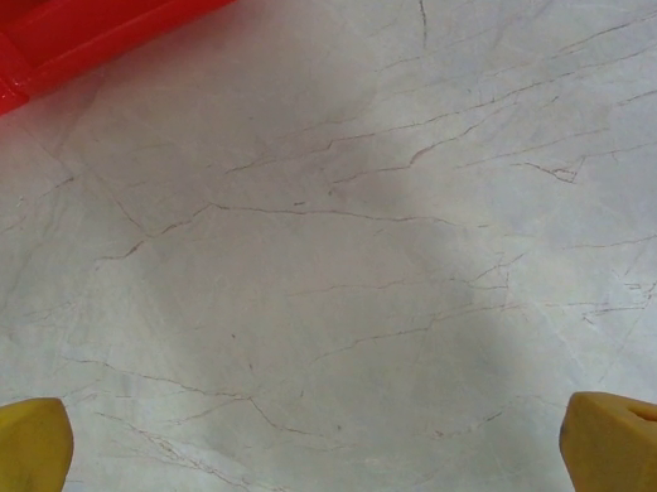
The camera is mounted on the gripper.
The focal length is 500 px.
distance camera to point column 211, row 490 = 8.5 inches
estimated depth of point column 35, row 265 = 9.9 inches
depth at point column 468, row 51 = 7.6 inches
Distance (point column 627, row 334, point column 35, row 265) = 10.5 inches
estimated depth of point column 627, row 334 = 6.8 inches
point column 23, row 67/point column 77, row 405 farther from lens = point column 77, row 405
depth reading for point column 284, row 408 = 8.2 inches
